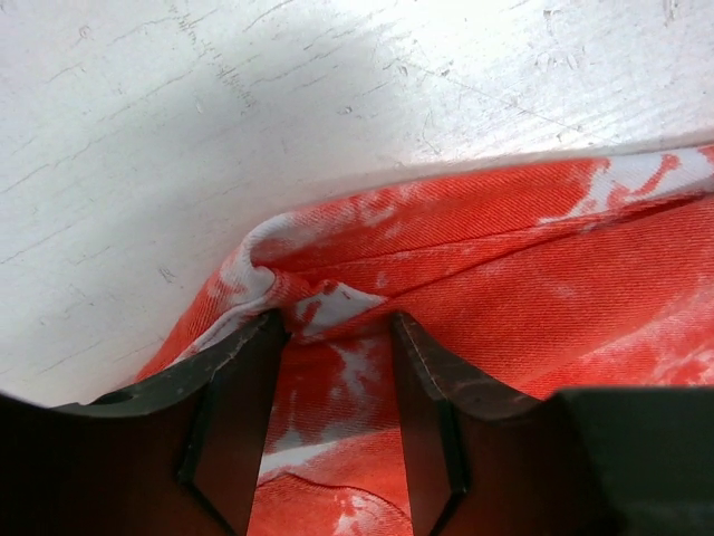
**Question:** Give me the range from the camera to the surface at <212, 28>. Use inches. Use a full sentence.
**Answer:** The surface at <212, 28> appears at a camera distance of 4.6 inches.

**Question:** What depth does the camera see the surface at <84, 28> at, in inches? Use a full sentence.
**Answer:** In camera coordinates, the surface at <84, 28> has a depth of 4.6 inches.

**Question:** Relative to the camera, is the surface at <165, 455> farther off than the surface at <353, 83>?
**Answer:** No

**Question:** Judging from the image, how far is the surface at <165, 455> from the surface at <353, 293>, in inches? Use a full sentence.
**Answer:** The real-world distance between the surface at <165, 455> and the surface at <353, 293> is approximately 3.2 inches.

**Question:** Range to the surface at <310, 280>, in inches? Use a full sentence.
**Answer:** From where the picture was taken, the surface at <310, 280> is about 5.5 inches away.

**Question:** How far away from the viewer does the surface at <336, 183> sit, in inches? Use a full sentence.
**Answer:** The camera sees the surface at <336, 183> at a depth of 5.3 inches.

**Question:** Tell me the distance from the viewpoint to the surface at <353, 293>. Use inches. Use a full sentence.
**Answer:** The surface at <353, 293> has a depth from the camera of 5.5 inches.

